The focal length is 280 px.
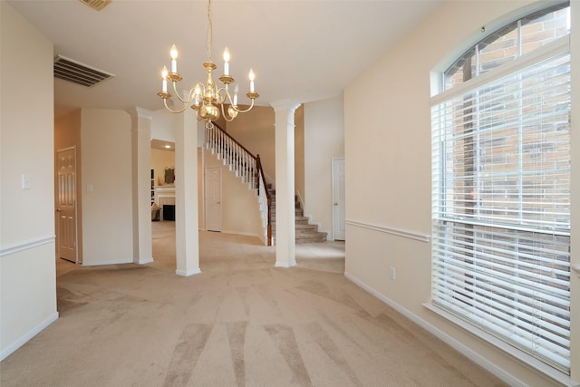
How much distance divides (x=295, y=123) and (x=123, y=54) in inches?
198

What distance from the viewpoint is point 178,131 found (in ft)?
13.1

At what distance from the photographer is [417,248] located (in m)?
2.46

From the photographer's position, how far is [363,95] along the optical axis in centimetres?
331

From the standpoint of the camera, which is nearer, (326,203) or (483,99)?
(483,99)

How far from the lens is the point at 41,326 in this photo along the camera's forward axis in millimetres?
2381

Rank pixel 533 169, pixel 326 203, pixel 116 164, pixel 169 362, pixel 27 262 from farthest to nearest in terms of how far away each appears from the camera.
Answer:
1. pixel 326 203
2. pixel 116 164
3. pixel 27 262
4. pixel 169 362
5. pixel 533 169

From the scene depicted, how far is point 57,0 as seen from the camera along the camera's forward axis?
2037 millimetres

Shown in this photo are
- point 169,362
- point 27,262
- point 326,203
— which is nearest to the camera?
point 169,362

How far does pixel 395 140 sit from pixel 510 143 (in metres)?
1.08

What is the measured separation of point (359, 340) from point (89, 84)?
424 cm

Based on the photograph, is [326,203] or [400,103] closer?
[400,103]

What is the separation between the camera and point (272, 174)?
8.25 meters

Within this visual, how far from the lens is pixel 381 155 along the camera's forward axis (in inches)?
117

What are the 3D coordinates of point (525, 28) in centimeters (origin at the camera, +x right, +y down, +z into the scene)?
(144, -101, 169)

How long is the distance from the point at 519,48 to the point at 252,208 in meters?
6.29

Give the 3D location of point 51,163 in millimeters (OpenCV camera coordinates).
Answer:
(-2203, -276, 2557)

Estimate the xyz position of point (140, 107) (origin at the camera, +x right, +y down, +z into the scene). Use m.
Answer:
(-2.45, -1.41, 4.53)

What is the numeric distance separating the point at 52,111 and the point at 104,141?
2325 millimetres

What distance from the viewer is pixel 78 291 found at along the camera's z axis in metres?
3.34

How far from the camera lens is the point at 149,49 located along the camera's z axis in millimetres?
2723

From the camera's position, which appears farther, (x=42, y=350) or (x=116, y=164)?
(x=116, y=164)

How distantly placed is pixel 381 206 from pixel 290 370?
6.01 ft
